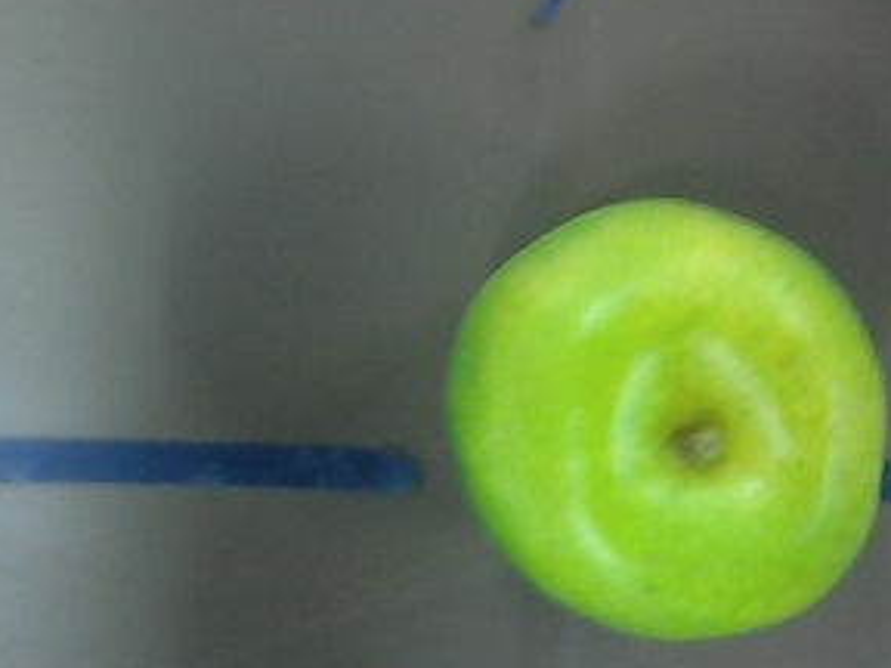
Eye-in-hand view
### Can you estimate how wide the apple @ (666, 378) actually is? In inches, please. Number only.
3.3

